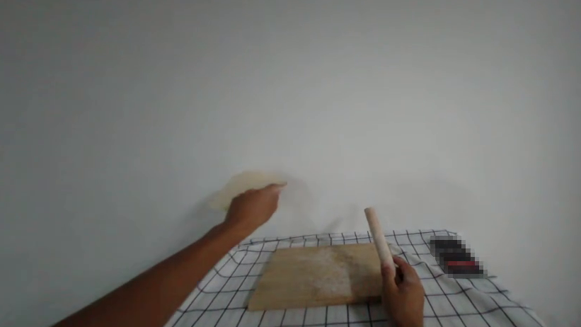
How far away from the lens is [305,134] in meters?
0.62

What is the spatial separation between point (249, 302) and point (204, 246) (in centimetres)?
24.4

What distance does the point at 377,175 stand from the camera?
60.1 centimetres

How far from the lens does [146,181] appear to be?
697mm

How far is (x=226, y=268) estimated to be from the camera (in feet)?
2.04

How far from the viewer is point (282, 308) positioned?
0.46m

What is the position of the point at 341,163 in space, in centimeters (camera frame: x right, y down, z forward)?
(14.7, -0.1, 62.6)

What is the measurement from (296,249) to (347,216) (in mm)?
176

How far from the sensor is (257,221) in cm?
41.1

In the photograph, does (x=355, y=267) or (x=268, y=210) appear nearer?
(x=268, y=210)

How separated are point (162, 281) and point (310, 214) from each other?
0.41 metres

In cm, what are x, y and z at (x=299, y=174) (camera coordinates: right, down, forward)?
(3.3, 4.0, 66.8)

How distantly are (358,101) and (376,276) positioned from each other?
551mm

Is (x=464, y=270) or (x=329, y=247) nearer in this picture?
(x=464, y=270)

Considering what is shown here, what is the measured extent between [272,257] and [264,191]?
310 mm

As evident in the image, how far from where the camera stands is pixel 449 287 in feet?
1.32

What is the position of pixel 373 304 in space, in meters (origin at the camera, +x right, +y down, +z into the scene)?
(0.156, 0.345, 0.411)

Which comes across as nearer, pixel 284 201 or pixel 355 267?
pixel 355 267

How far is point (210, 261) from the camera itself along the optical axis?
0.35m

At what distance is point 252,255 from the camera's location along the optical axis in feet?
2.16

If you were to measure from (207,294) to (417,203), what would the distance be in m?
0.56
